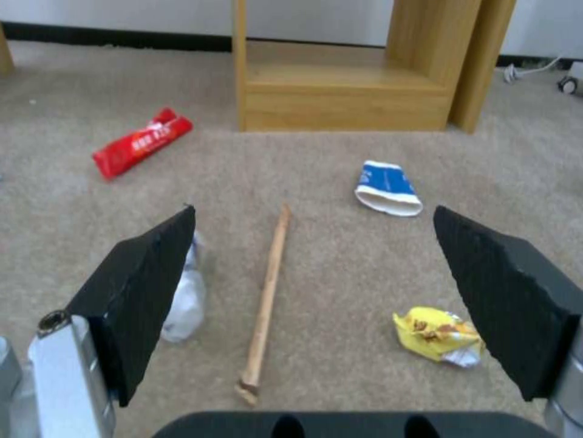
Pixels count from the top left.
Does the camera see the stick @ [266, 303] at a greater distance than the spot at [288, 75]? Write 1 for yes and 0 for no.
0

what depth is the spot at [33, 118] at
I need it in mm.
678

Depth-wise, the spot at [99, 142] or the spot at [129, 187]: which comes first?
spot at [129, 187]

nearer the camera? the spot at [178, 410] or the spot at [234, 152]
spot at [178, 410]

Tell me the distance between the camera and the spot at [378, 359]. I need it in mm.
343

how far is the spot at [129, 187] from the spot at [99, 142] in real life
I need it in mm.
182

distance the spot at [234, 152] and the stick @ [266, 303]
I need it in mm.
356

